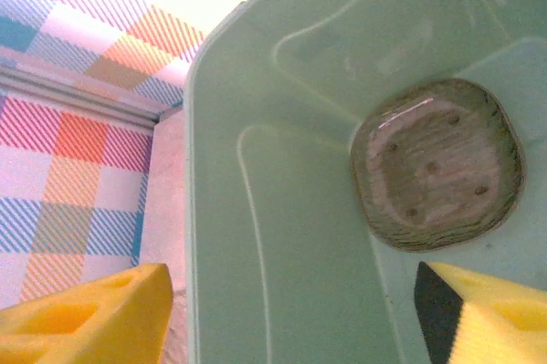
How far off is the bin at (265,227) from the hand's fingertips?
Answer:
17.5 centimeters from the fingertips.
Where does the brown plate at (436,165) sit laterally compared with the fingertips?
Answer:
Roughly 13.0 centimeters right.
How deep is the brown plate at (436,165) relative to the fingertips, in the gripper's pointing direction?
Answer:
21.1 centimeters.
